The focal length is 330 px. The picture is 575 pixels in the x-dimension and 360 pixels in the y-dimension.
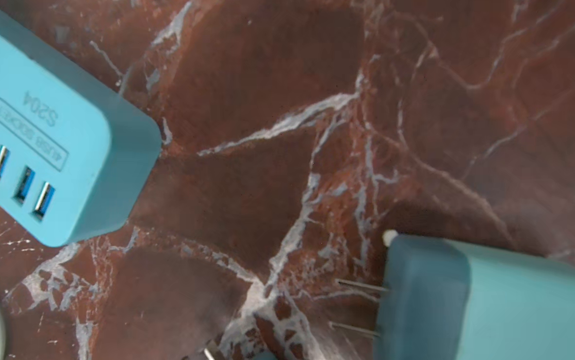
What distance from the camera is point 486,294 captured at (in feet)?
0.28

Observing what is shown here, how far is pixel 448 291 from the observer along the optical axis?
0.288 feet

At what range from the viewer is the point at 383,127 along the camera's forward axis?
11.3 centimetres

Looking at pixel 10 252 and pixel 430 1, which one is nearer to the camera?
pixel 430 1

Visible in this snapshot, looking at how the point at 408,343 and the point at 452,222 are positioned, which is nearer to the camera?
the point at 408,343

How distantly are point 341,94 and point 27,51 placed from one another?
0.11 meters

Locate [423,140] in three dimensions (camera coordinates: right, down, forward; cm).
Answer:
(4.1, -1.1, 11.2)

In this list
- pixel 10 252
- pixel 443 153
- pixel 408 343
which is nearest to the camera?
pixel 408 343

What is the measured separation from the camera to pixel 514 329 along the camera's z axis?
0.283ft

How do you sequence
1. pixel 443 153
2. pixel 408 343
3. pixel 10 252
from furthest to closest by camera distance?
pixel 10 252 > pixel 443 153 > pixel 408 343

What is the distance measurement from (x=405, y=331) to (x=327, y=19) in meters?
0.09

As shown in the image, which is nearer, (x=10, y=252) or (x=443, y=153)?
(x=443, y=153)

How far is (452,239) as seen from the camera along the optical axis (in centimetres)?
11.2

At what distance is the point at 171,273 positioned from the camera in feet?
0.41

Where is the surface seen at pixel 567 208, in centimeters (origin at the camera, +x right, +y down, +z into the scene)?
(7.7, 0.8, 10.8)

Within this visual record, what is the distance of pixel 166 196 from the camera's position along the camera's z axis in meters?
0.12

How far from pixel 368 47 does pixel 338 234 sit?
0.06m

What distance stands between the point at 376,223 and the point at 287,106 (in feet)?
0.15

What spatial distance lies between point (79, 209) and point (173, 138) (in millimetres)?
42

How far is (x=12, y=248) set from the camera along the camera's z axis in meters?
0.14

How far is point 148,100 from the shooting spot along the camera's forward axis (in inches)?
4.84

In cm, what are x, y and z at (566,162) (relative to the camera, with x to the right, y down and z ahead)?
(7.6, -0.4, 10.8)

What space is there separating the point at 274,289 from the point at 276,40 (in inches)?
3.25
